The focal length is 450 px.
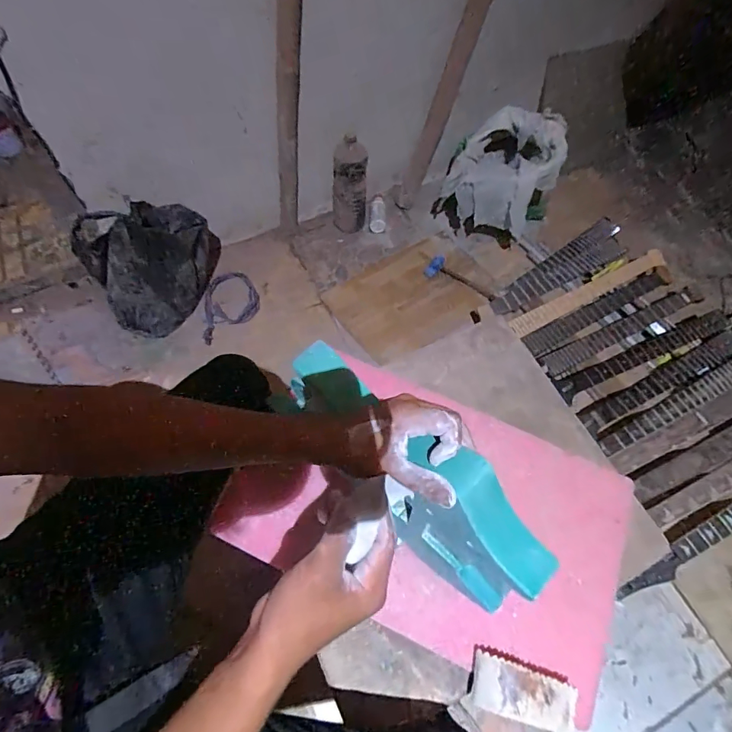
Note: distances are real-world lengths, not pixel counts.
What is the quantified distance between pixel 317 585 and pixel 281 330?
99.8 centimetres

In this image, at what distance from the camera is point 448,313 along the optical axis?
126.1 cm

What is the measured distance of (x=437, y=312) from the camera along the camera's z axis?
1272mm

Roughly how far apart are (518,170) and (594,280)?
0.372 m

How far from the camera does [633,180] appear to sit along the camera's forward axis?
151.5cm

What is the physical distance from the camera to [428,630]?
1.865 feet

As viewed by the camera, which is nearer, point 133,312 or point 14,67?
point 14,67

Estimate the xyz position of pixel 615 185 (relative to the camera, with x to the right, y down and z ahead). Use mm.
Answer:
(859, -621, 1545)

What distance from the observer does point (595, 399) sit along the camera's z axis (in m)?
1.118

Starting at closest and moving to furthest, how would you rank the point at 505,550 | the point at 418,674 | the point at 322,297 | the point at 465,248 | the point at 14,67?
the point at 505,550 → the point at 418,674 → the point at 14,67 → the point at 322,297 → the point at 465,248

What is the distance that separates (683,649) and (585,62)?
1519mm

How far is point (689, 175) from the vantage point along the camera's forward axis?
1.442 m

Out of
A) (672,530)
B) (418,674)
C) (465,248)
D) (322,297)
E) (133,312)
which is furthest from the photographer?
(465,248)

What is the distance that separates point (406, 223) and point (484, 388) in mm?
855

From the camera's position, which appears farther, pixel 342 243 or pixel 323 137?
pixel 342 243

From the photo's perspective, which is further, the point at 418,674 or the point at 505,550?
the point at 418,674

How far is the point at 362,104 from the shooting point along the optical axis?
1.228 meters

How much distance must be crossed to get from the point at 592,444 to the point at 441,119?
1.119 meters

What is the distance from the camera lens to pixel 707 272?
1504mm

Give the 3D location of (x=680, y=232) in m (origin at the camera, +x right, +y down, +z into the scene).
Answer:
(1.064, -0.453, 1.519)

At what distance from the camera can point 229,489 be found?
0.579 meters

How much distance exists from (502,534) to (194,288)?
39.90 inches

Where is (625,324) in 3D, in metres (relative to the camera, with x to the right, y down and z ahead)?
(0.702, -0.112, 1.214)
